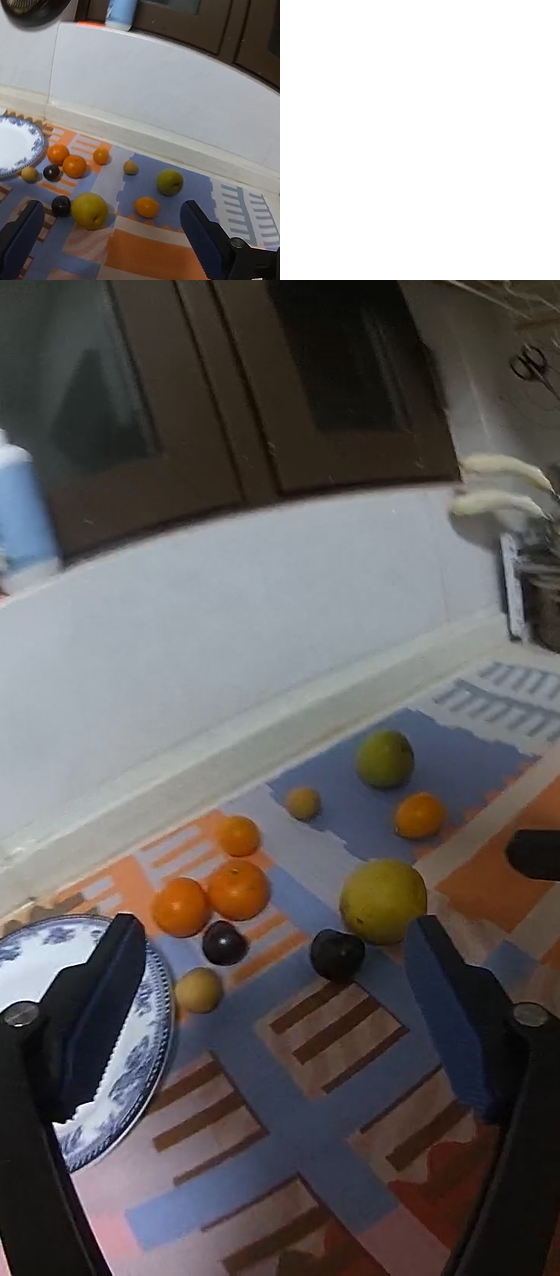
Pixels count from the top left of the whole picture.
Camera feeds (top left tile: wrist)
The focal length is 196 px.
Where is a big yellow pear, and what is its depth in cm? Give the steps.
Position in the image: (89, 210)
Opposite edges: (70, 211), (108, 211)
Size in pixels = 108 − 70 = 38 px
Actual size ≈ 4.8 cm
Depth = focal length × actual size ÷ size in pixels = 196 × 4.8 ÷ 38 = 24.8 cm
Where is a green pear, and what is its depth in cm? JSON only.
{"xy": [169, 182], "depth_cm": 31.9}
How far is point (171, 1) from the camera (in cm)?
35.1
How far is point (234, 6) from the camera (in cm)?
30.3
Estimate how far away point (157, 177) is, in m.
0.376
